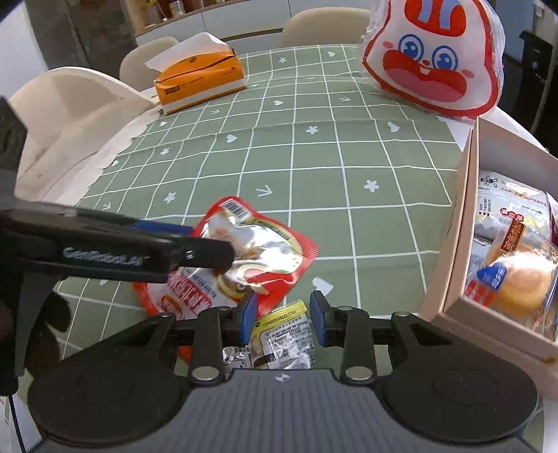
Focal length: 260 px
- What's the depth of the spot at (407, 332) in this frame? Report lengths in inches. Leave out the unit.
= 2.8
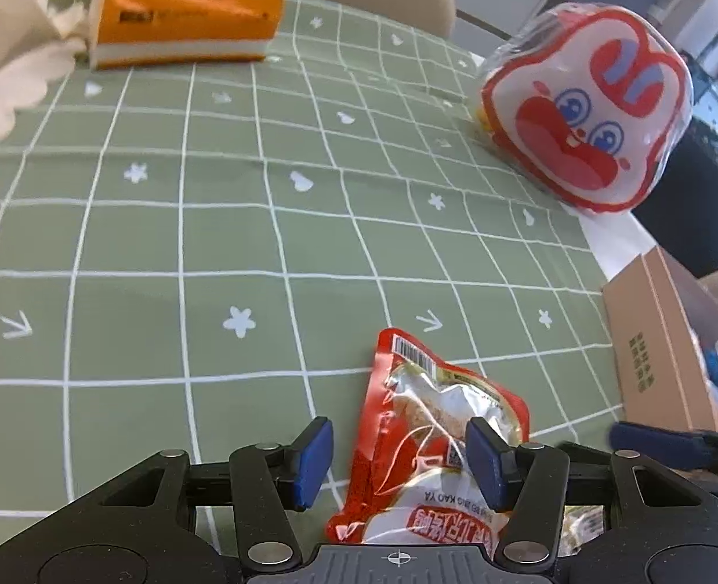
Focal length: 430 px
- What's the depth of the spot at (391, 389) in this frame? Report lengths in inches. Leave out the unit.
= 6.3
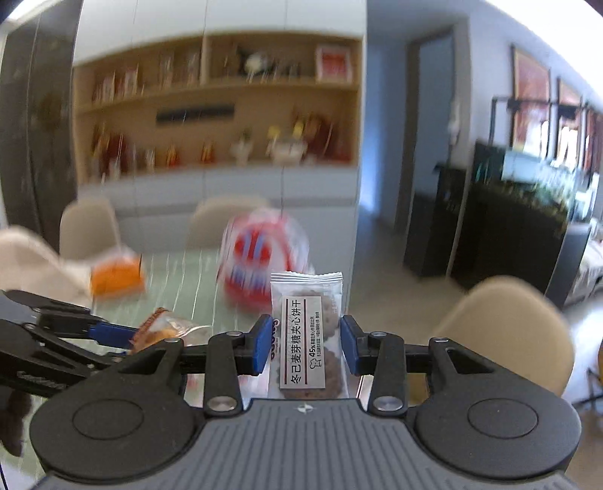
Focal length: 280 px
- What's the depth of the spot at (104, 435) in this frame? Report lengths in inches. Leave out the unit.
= 1.5
